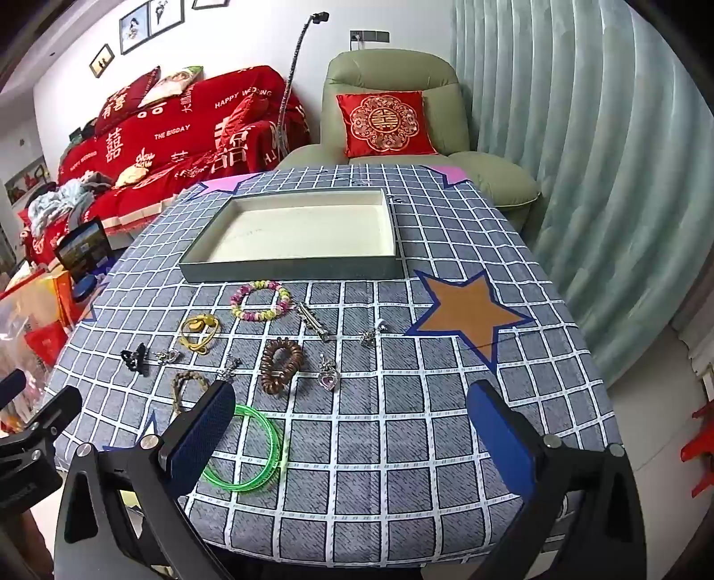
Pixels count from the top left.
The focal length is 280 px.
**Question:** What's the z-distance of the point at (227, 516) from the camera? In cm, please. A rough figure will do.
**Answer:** ~15 cm

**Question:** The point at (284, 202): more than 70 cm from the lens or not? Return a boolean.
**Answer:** false

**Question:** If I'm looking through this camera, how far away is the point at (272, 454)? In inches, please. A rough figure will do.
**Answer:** ~7 in

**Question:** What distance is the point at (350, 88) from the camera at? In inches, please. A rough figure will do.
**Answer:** ~43 in

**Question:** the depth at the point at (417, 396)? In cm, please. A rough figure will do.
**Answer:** ~23 cm

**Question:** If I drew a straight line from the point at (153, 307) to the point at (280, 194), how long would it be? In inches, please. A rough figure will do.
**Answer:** ~12 in

